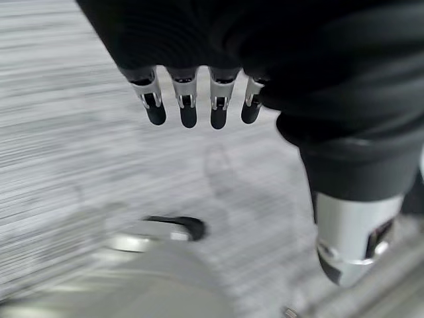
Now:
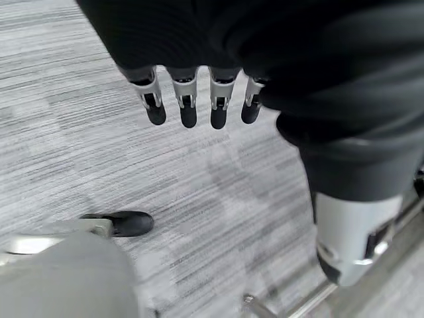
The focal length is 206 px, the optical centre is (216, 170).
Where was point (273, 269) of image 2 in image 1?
[312, 285]
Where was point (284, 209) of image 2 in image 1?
hidden
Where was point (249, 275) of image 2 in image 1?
[289, 289]
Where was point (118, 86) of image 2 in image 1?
hidden
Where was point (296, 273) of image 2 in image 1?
[332, 291]
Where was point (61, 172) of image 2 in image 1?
[131, 173]
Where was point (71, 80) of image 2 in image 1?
hidden
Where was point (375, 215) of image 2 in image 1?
on the gripper
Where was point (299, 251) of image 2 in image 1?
hidden
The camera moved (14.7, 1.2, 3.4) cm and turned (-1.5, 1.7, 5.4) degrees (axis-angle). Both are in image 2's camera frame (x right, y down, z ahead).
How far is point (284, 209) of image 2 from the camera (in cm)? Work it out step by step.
Match in image 1: hidden, so can't triangulate
Depth: about 73.8 cm
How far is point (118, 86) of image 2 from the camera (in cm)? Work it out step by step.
Match in image 1: hidden, so can't triangulate
Depth: about 60.5 cm
